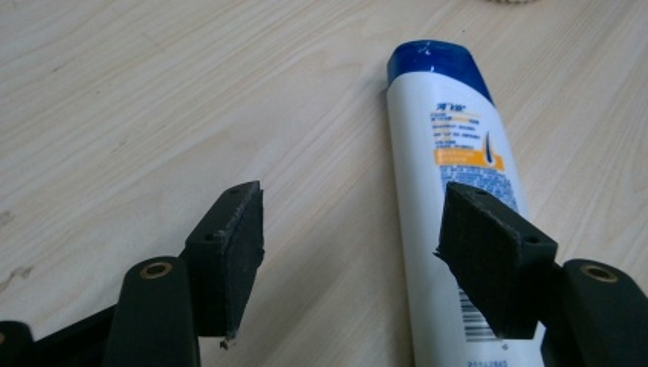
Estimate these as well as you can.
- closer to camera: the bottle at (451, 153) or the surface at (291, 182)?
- the bottle at (451, 153)
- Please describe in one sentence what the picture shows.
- The picture shows a white bottle with a blue cap lying on a pale wood-grain surface, with the two black jaws of a gripper in the foreground.
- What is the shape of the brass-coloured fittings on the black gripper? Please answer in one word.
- Round
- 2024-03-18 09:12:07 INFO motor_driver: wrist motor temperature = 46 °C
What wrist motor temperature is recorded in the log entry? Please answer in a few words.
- 46 °C
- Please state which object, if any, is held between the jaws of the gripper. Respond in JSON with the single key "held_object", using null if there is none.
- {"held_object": null}
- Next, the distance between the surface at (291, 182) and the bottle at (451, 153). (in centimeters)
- 7.7cm
